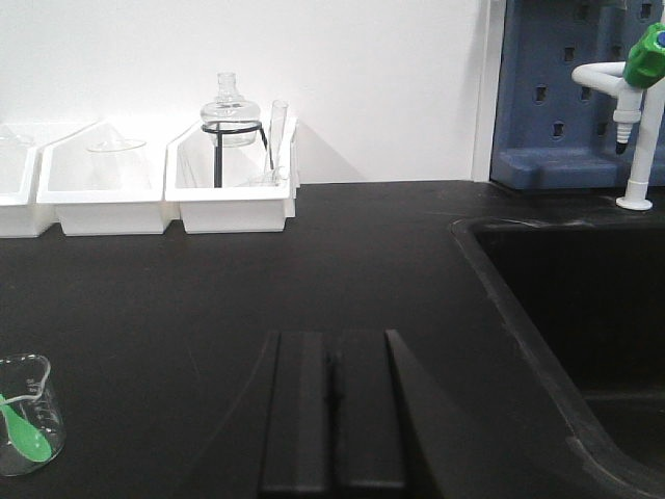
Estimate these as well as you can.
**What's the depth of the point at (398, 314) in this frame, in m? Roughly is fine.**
The depth of the point at (398, 314) is 0.49 metres.

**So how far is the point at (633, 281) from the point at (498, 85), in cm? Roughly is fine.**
The actual distance between the point at (633, 281) and the point at (498, 85) is close to 34 centimetres.

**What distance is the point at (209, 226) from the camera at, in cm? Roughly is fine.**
The camera sees the point at (209, 226) at a depth of 67 centimetres.

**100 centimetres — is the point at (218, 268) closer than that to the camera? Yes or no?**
yes

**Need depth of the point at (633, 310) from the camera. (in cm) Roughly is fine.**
In camera coordinates, the point at (633, 310) has a depth of 71 centimetres.

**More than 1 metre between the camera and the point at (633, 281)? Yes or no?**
no

